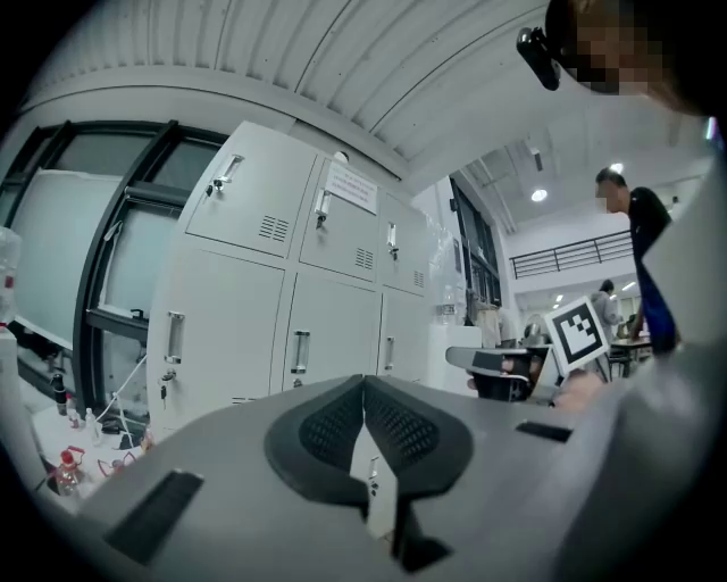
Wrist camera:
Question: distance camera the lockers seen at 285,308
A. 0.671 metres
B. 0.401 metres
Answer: B

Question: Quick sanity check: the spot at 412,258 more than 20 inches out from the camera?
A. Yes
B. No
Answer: A

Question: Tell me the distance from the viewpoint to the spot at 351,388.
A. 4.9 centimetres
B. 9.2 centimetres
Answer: B

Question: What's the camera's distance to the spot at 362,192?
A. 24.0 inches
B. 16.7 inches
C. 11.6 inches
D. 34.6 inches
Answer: A

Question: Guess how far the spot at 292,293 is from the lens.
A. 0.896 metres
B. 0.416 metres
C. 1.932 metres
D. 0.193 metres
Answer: B

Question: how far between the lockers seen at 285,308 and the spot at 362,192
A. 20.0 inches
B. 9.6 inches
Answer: A

